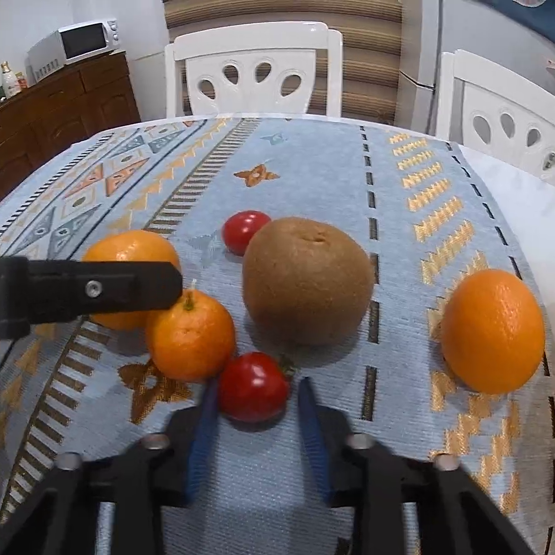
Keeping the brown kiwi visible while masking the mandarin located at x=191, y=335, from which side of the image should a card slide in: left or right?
left
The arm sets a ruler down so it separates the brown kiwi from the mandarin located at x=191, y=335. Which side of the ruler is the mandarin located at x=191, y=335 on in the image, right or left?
left
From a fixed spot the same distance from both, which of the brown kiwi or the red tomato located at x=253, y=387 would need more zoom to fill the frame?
the red tomato
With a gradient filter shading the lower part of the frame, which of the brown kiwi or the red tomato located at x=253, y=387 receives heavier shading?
the red tomato
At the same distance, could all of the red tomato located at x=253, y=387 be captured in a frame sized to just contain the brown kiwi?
yes
